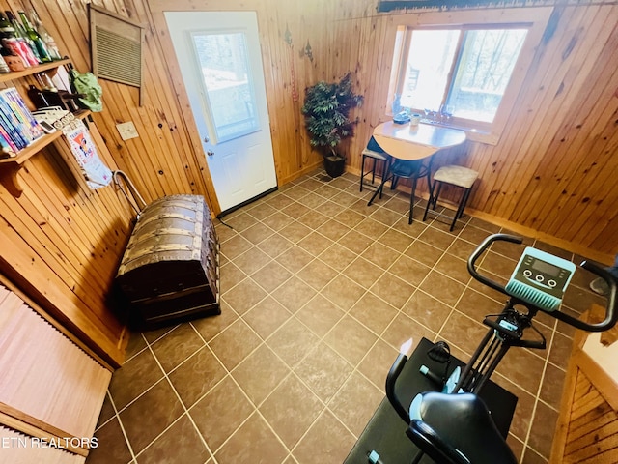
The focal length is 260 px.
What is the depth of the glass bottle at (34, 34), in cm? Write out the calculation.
Edges: (22, 11), (46, 62)
True span ~ 33.9 cm
Span in pixels = sqrt((46 - 22)**2 + (62 - 11)**2) = 56 px
Distance from the camera = focal length * true span / span in pixels = 260 * 33.9 / 56 = 157.4 cm
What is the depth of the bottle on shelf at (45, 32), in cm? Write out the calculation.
Edges: (31, 11), (59, 59)
True span ~ 35.8 cm
Span in pixels = sqrt((59 - 31)**2 + (59 - 11)**2) = 56 px
Distance from the camera = focal length * true span / span in pixels = 260 * 35.8 / 56 = 166.2 cm
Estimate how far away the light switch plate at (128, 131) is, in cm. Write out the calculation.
Edges: (124, 122), (130, 139)
True span ~ 16.4 cm
Span in pixels = sqrt((130 - 124)**2 + (139 - 122)**2) = 18 px
Distance from the camera = focal length * true span / span in pixels = 260 * 16.4 / 18 = 236.9 cm
